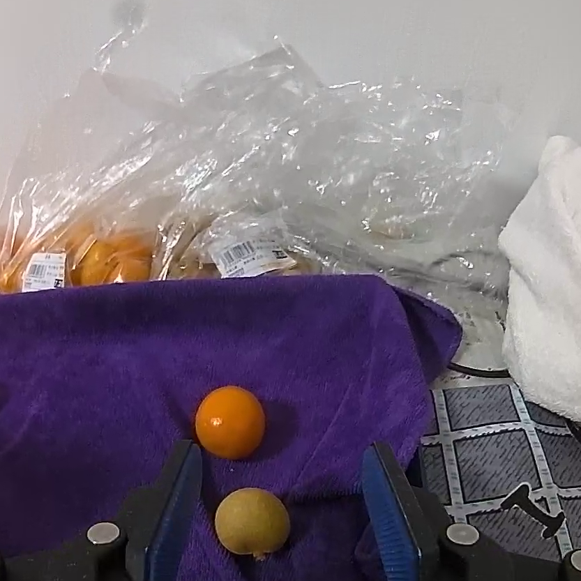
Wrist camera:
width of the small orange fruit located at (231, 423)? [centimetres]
~3.2 cm
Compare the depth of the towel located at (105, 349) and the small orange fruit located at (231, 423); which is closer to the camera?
the small orange fruit
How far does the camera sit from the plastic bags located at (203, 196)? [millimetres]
~324 mm
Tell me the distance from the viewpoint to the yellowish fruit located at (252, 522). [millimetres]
~145 mm
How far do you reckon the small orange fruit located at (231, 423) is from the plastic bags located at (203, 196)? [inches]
~8.3 in
